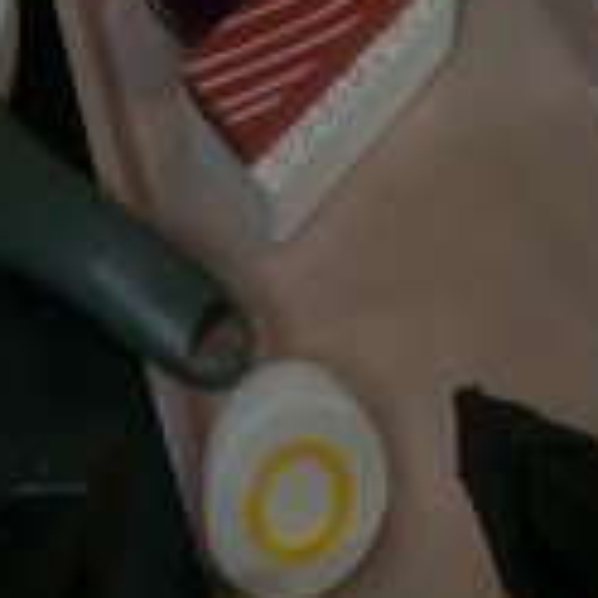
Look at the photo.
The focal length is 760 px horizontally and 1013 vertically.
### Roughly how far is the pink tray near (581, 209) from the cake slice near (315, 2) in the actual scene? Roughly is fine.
About 8 cm

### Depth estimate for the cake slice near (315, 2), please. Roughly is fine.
About 19 cm

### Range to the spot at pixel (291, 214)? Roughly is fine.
About 20 cm

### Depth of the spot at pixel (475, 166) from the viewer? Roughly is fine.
About 21 cm

